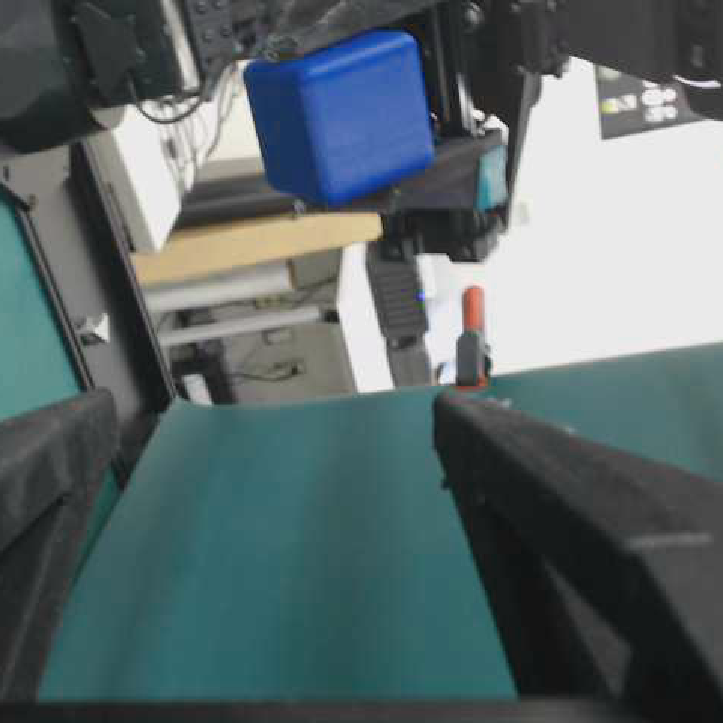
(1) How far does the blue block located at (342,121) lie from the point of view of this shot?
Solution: 26.7 cm
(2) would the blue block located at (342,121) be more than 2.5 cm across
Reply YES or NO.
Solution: YES
